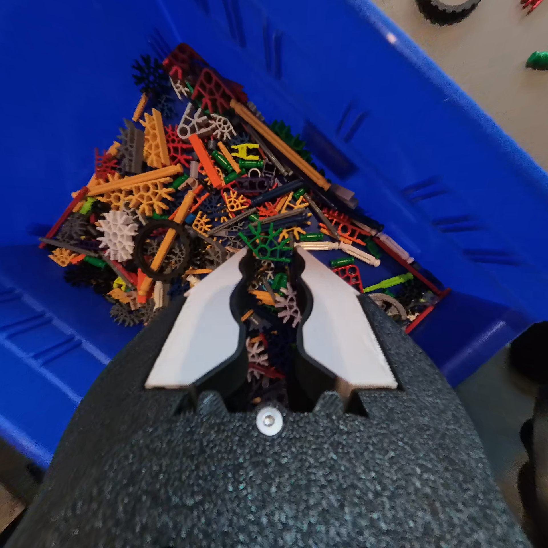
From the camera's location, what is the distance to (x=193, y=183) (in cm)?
16.7

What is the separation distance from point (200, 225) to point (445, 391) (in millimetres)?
162

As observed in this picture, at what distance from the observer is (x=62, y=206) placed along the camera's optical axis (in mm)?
174

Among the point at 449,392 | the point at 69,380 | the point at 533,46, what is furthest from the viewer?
the point at 533,46

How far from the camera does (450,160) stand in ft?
0.285

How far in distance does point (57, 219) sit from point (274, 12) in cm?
19.8

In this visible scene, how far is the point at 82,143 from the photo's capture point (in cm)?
15.5

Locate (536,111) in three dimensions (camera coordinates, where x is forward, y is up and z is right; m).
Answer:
(0.156, 0.110, 0.179)

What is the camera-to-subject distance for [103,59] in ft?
0.438

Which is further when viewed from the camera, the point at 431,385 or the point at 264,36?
the point at 264,36

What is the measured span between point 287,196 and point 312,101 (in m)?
0.062

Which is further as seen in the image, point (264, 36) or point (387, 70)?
point (264, 36)

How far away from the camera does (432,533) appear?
0.037 m

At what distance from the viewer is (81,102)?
0.457 ft

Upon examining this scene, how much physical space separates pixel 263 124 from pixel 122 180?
10.8 cm

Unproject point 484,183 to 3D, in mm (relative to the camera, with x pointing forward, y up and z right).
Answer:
(85, 34, 78)

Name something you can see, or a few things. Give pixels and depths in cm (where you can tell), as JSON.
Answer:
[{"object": "big blue bin", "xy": [385, 124], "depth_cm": 9.4}, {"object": "green connector", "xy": [264, 248]}]

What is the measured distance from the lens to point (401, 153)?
10.1 cm
